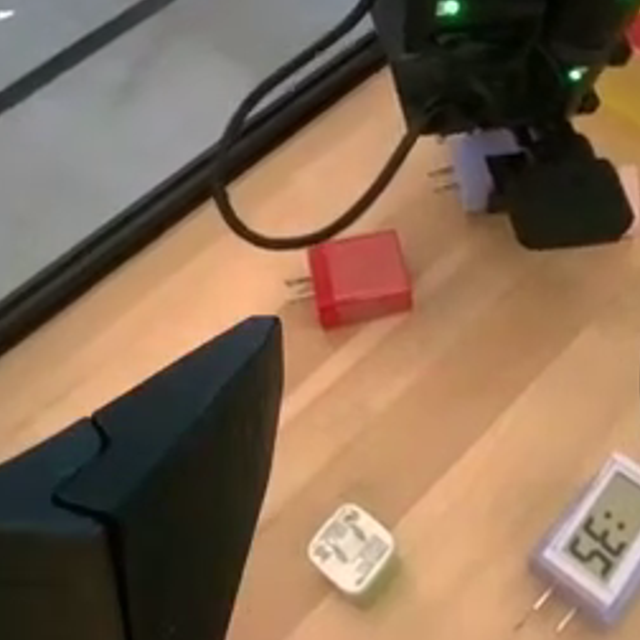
| the red plug @ column 356, row 265 width estimate | 5.5 centimeters |
| depth to the red plug @ column 356, row 265 | 47.7 centimeters |
